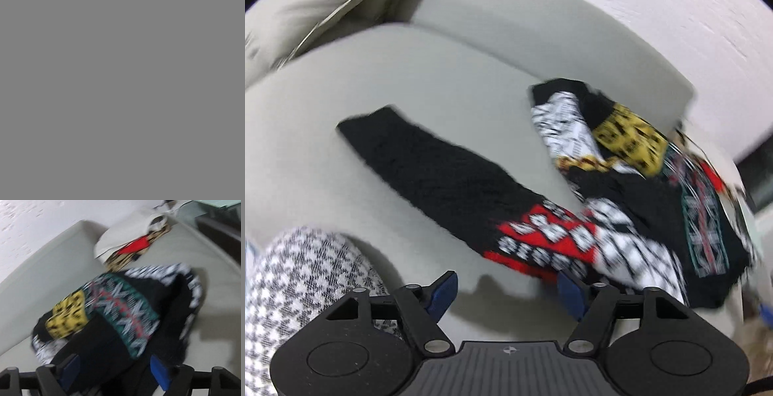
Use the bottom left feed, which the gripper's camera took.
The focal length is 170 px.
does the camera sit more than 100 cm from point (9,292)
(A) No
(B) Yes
A
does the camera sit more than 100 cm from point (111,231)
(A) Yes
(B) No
B
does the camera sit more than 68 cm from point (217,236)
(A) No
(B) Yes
A
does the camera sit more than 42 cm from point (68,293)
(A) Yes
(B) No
A
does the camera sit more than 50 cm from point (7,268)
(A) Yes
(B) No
A
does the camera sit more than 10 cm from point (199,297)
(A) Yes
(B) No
A
